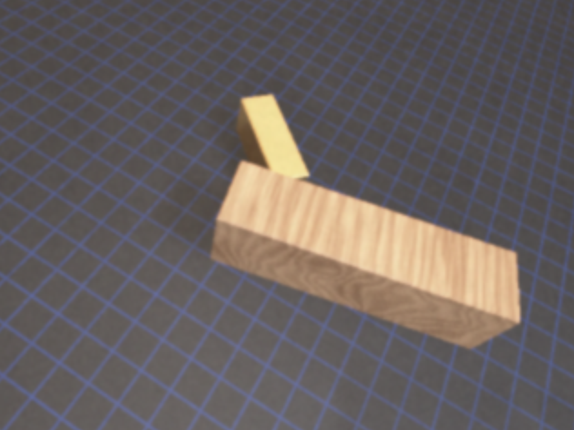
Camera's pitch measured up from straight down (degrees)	33
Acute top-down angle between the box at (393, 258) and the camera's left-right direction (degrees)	15
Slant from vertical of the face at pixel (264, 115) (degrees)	90
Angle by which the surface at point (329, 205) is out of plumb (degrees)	90
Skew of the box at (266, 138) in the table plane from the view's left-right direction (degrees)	70
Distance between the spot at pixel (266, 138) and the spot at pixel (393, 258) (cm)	8.9
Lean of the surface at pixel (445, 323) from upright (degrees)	0
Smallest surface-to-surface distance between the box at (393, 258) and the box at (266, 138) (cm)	0.5
